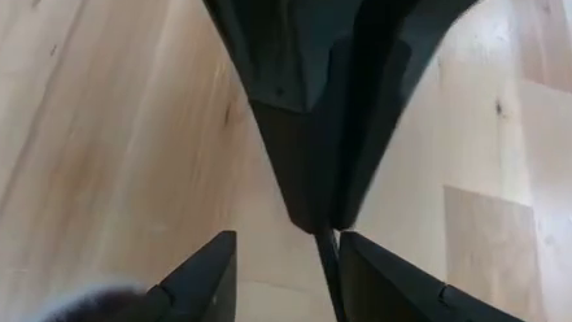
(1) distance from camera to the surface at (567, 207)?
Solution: 20.6 centimeters.
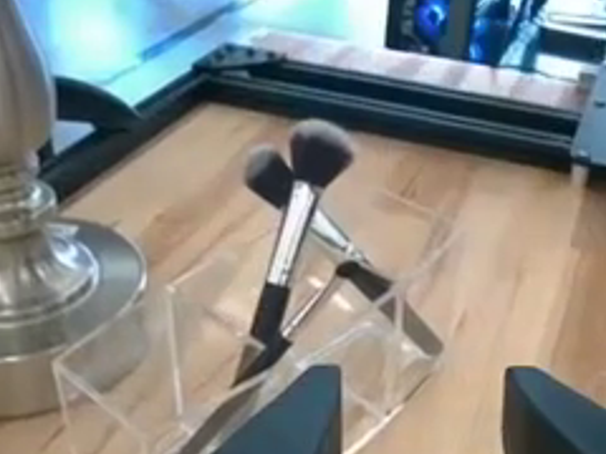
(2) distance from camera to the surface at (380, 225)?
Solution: 52.5 centimeters.
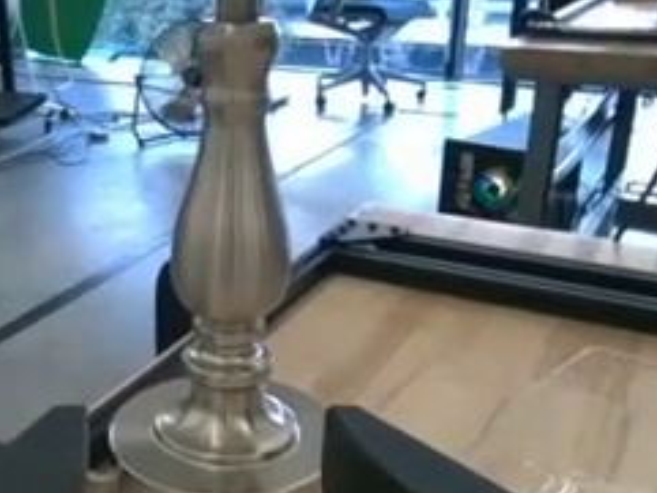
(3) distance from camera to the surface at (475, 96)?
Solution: 487.5 centimeters.
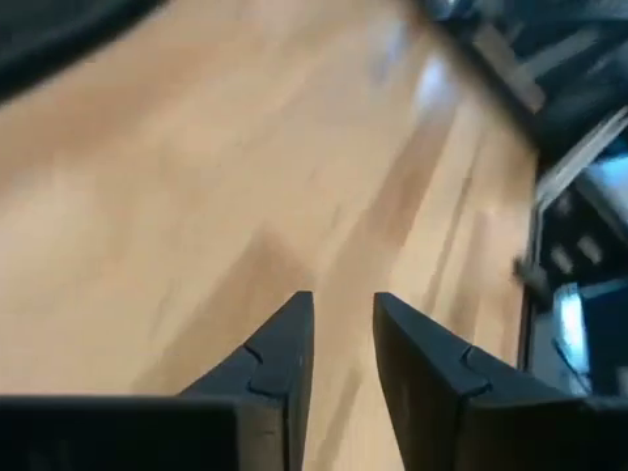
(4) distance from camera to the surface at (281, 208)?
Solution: 27.5 centimeters.
